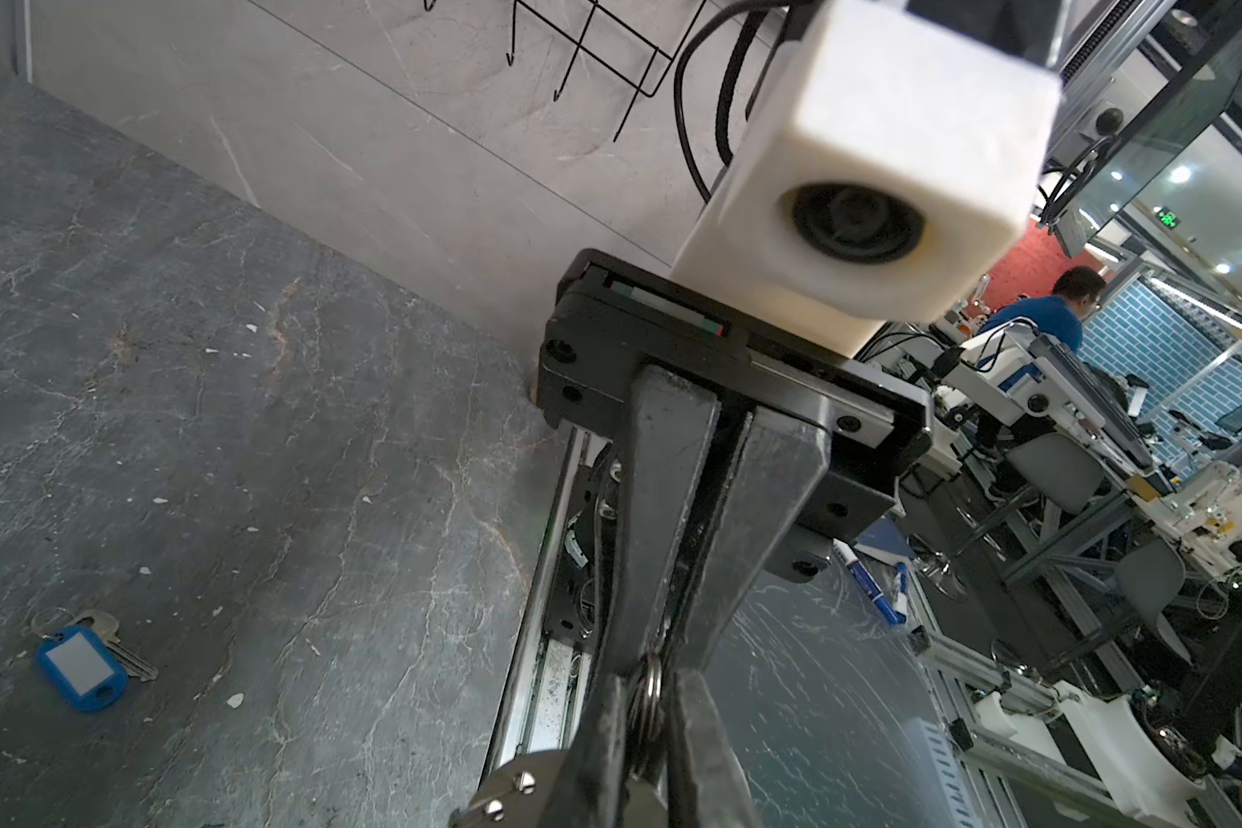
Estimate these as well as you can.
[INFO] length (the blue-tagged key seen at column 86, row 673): 4.8 cm
